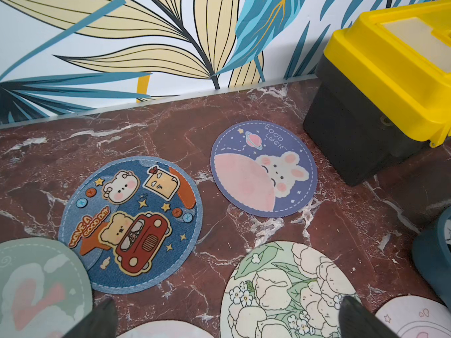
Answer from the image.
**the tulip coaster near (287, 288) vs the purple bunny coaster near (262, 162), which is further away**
the purple bunny coaster

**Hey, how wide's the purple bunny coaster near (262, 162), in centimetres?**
17.7 cm

